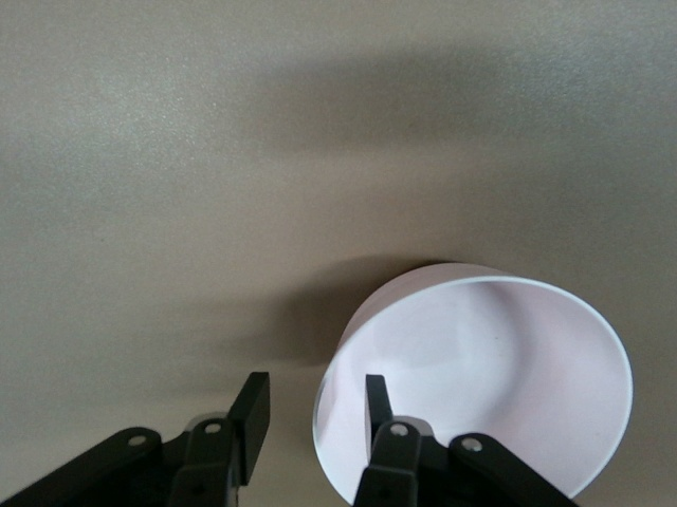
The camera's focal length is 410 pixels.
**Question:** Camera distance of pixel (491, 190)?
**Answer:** About 16.8 cm from the camera.

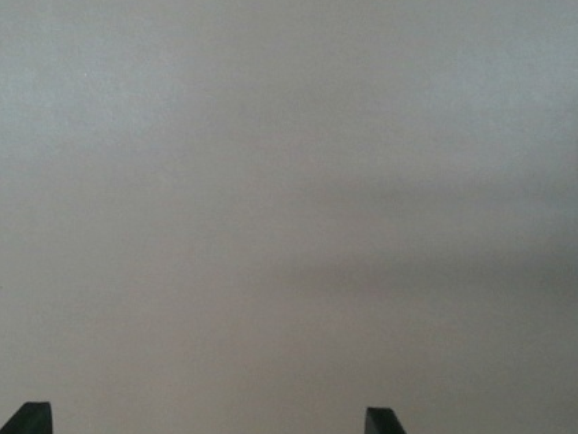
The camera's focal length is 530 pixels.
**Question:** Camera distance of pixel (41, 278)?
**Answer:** About 57.8 cm from the camera.

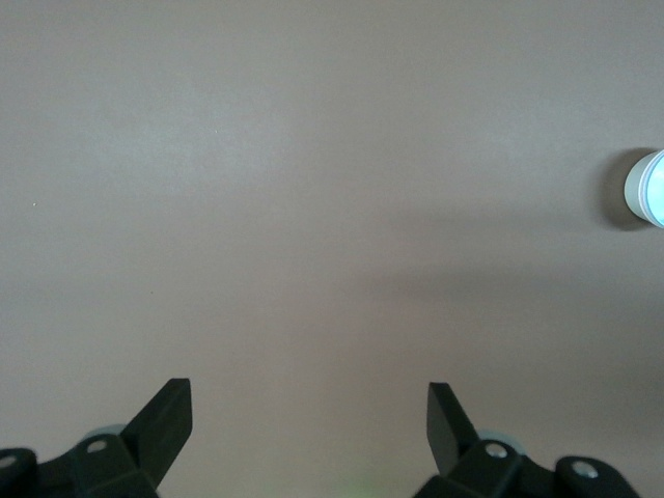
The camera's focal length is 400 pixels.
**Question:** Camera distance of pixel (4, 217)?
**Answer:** About 58.3 cm from the camera.

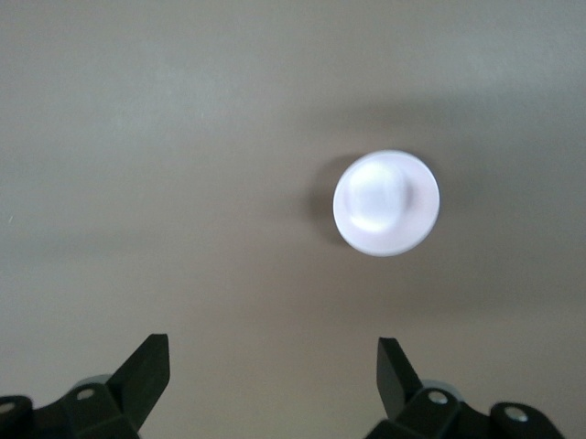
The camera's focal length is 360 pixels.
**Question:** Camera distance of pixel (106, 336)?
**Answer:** About 50.5 cm from the camera.

